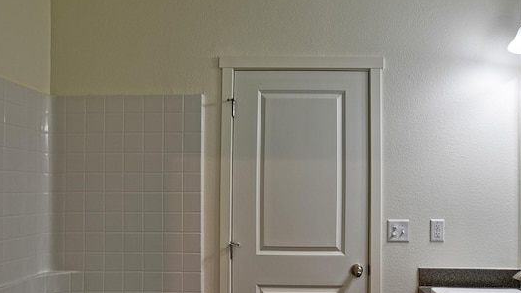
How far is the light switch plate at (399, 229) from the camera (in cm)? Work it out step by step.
Opposite edges: (386, 230), (409, 230)
Actual size: about 12.0 cm
Size in pixels = 409 - 386 = 23 px
Focal length: about 330 px
Distance = focal length * actual size / size in pixels = 330 * 12.0 / 23 = 172.2 cm
